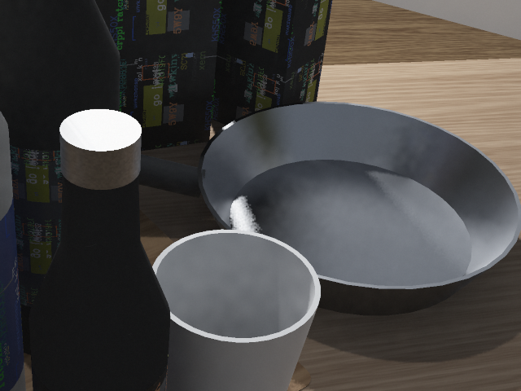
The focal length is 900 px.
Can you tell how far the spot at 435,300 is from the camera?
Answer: 61.4 centimeters
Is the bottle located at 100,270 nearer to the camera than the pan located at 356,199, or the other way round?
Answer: the bottle
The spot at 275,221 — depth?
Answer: 68.3 centimeters
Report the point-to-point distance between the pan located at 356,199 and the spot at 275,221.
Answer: 7.6 centimeters
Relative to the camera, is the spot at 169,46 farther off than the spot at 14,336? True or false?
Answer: true
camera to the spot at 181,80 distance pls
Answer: 72.6 centimeters
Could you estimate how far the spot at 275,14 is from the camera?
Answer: 71.8 centimeters
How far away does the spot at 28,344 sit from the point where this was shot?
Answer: 54.6 centimeters
